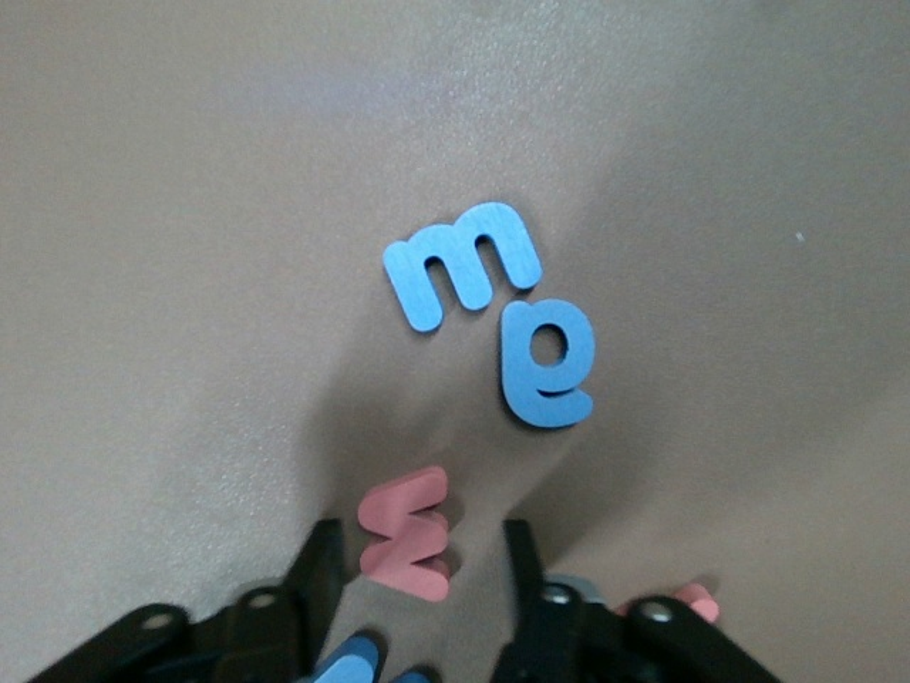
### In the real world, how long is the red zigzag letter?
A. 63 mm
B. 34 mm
B.

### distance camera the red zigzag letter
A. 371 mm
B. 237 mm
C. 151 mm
C.

